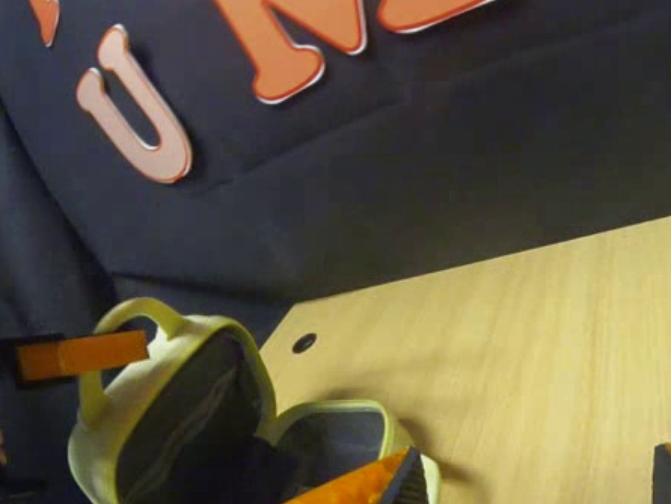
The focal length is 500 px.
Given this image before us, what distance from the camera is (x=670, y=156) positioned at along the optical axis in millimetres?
442

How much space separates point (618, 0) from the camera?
35.2 cm

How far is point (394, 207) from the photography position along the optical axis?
674mm

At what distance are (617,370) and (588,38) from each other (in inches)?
14.98

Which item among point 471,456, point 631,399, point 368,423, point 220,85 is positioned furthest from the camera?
point 220,85

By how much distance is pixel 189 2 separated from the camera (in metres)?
0.558

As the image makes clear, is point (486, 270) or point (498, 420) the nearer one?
point (498, 420)

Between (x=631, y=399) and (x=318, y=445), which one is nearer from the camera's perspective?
(x=631, y=399)

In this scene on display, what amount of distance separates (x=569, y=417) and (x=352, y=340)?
406mm

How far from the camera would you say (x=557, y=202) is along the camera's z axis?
0.558m

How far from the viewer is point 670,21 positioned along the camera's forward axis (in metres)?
0.340

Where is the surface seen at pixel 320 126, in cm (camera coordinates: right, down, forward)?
(-2.7, -18.2, 61.9)

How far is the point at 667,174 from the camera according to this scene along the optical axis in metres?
0.458

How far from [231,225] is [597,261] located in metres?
0.598

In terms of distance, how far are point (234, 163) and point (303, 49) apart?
25.1 centimetres

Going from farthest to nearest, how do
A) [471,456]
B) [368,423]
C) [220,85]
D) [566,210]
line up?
[220,85] → [566,210] → [368,423] → [471,456]

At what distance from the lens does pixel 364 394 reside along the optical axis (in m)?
0.608

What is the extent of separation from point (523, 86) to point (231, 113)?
15.92 inches

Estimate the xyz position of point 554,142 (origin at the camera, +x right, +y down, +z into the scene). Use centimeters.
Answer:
(24.2, -14.5, 49.9)

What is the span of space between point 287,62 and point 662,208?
0.517m

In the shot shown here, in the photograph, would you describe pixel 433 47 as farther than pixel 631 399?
Yes

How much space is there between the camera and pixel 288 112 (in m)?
0.623

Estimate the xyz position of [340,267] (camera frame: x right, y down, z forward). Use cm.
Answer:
(0.7, 3.0, 81.8)
